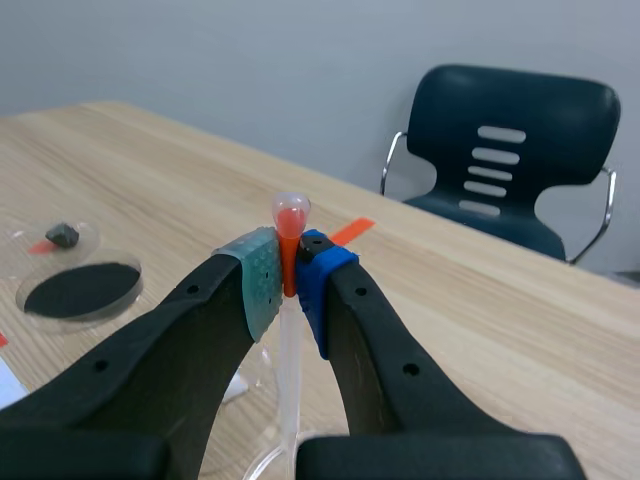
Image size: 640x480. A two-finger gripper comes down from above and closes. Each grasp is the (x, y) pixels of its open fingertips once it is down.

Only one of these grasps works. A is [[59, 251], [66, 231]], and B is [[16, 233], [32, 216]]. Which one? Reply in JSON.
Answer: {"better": "A", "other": "misses"}

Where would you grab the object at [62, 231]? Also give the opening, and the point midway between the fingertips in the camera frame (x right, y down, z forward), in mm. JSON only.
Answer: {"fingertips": [[35, 242], [90, 239]], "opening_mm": 48, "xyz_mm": [-251, 3, 369]}

